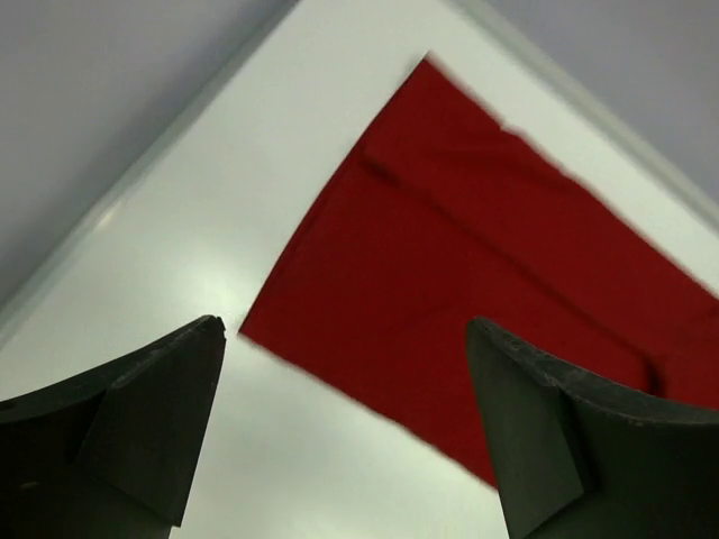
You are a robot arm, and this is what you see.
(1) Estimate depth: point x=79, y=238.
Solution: Approximately 342 mm.
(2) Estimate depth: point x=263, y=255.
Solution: Approximately 380 mm.
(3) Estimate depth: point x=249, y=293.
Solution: Approximately 372 mm.
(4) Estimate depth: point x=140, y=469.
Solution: Approximately 95 mm.
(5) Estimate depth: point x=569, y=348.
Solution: Approximately 445 mm.
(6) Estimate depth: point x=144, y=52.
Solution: Approximately 305 mm.
